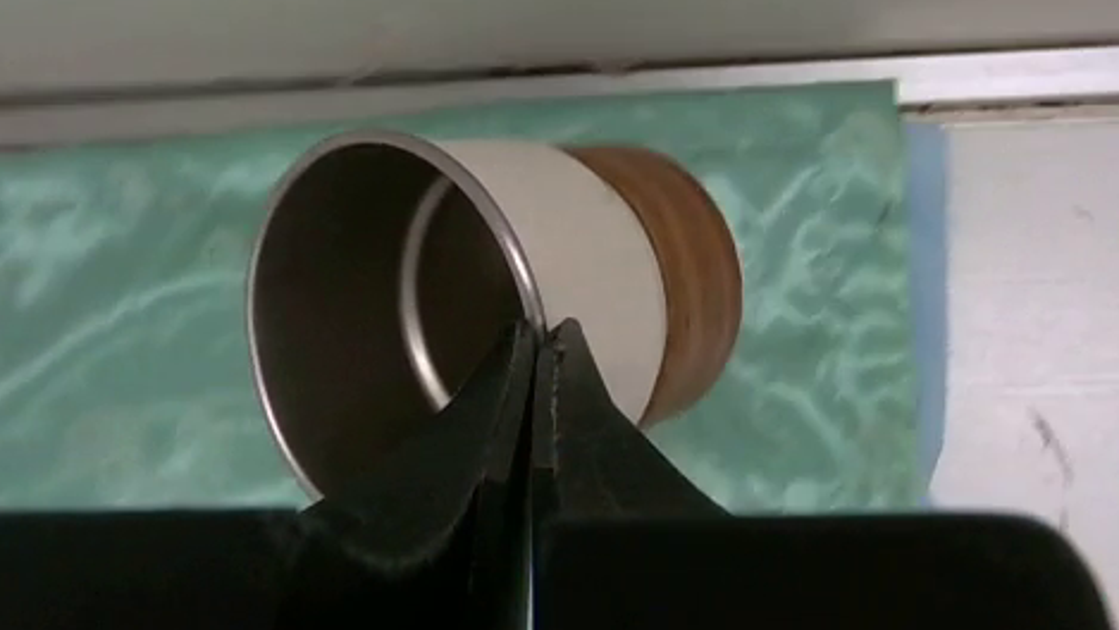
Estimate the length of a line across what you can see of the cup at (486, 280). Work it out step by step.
Physical span ~ 9.9 cm
Edges: (248, 332), (726, 229)
Span in the image = sqrt((726 - 248)**2 + (332 - 229)**2) = 489 px
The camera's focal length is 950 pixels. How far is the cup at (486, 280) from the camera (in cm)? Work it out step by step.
Distance = focal length * physical span / span in the image = 950 * 9.9 / 489 = 19.2 cm
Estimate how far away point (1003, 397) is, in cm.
33.4
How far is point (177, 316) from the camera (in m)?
0.395
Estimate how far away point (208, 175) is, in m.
0.409
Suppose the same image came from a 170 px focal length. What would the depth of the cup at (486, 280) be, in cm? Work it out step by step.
Distance = focal length * physical span / span in the image = 170 * 9.9 / 489 = 3.4 cm
